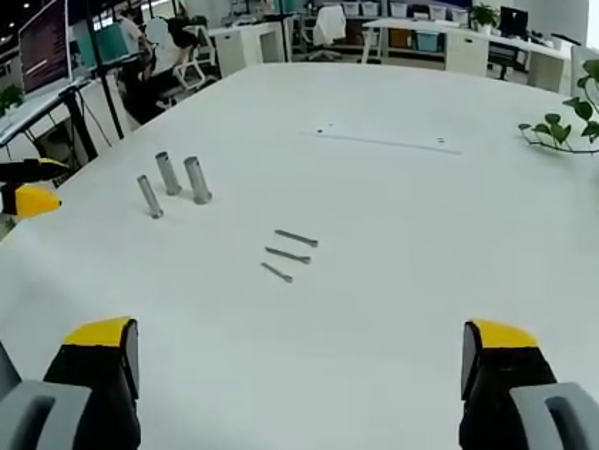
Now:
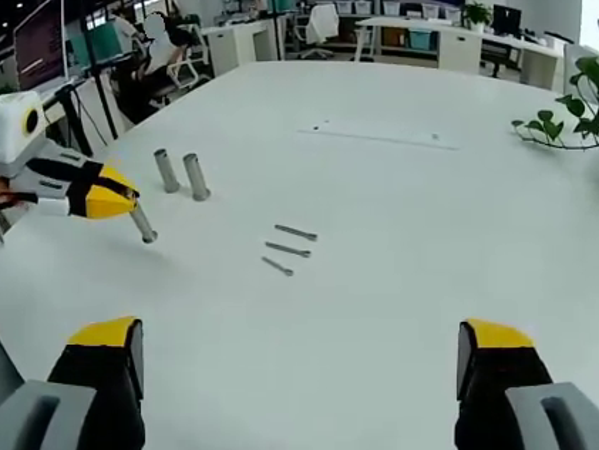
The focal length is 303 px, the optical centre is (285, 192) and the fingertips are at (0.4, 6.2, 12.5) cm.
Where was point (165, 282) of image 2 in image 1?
[166, 284]
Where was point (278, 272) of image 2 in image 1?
[277, 278]
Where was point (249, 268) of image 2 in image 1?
[249, 273]
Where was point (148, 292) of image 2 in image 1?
[148, 295]
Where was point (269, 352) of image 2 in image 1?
[267, 359]
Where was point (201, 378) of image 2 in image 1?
[197, 382]
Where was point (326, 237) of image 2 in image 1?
[327, 242]
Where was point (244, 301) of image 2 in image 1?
[242, 306]
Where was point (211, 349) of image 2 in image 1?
[208, 354]
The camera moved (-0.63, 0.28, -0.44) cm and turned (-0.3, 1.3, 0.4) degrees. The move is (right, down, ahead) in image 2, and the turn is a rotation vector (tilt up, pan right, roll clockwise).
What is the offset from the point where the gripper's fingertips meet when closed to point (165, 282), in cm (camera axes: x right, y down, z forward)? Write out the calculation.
Same point in image 1: (166, 284)
Lens distortion: too large to triangulate
Depth by eye ≈ 29.3 cm
Right of the camera ≈ -12.7 cm
Down from the camera ≈ 9.6 cm
Offset = (right, down, depth) - fingertips = (-12.7, 9.6, 29.3) - (0.4, 6.2, 12.5) = (-13.1, 3.4, 16.8) cm
Between the fingers? no
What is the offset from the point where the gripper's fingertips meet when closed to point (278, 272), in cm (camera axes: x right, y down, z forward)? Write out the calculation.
Same point in image 1: (277, 278)
Lens distortion: small
Corrected for the turn = (277, 278) rotated by (0.3, -1.3, -0.4) degrees = (271, 276)
Shift in x = 271 - 278 = -7 px, too small to triangulate
Depth by eye ≈ 29.3 cm
Right of the camera ≈ -0.7 cm
Down from the camera ≈ 8.0 cm
Offset = (right, down, depth) - fingertips = (-0.7, 8.0, 29.3) - (0.4, 6.2, 12.5) = (-1.1, 1.8, 16.8) cm
Between the fingers? no
